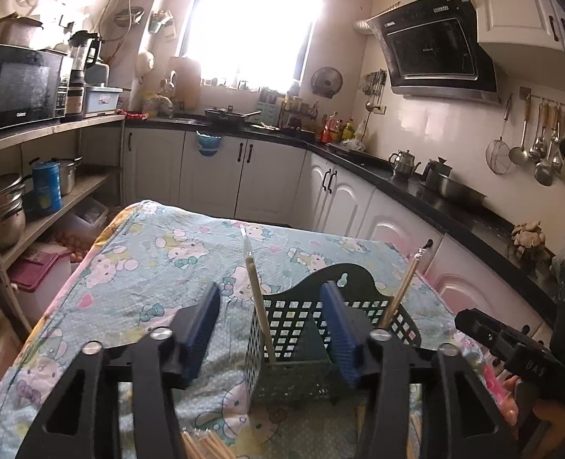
### If you stretched a string from the dark green perforated utensil basket at (298, 333) straight to the light blue cartoon cloth at (143, 278), how long would it be?
Options: 2.7 cm | 5.8 cm | 27.0 cm | 12.5 cm
27.0 cm

### Say the depth of point (132, 338).
Options: 25.1 cm | 43.3 cm
25.1 cm

### How far is the dark green perforated utensil basket at (298, 333) from where the picture was taken?
Options: 16.5 cm | 42.3 cm | 26.5 cm
26.5 cm

### what depth is the light blue cartoon cloth at (143, 278) at
Options: 77.3 cm | 167.2 cm | 35.7 cm
35.7 cm

### Tell me the distance from the viewpoint to point (273, 50).
Options: 177.5 cm | 105.6 cm
177.5 cm

